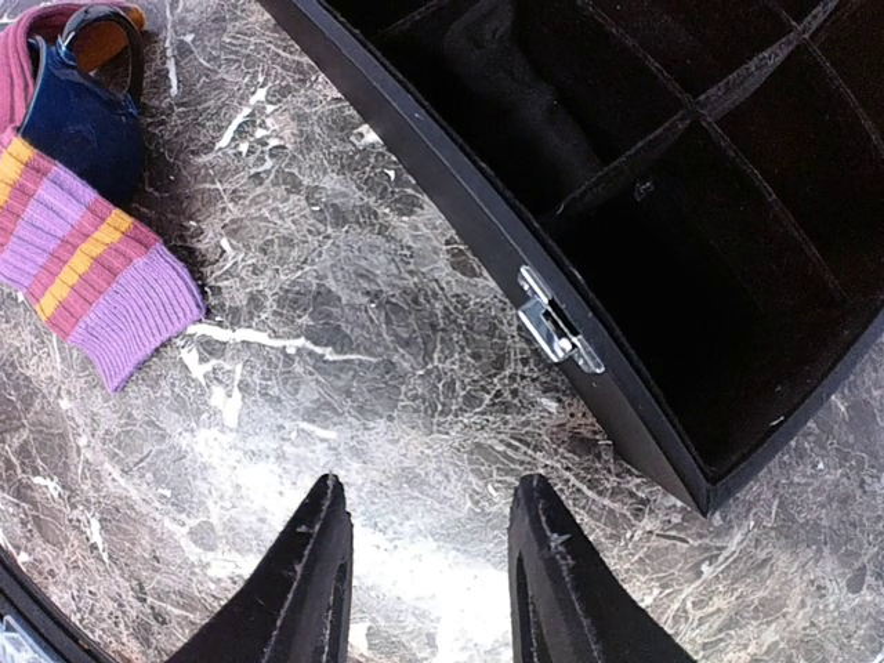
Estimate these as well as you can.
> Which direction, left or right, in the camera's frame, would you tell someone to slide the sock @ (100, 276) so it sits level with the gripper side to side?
right
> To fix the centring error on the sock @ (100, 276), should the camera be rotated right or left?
left
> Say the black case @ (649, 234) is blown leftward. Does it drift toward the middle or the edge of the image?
the middle
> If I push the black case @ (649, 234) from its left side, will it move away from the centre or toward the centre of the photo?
away from the centre
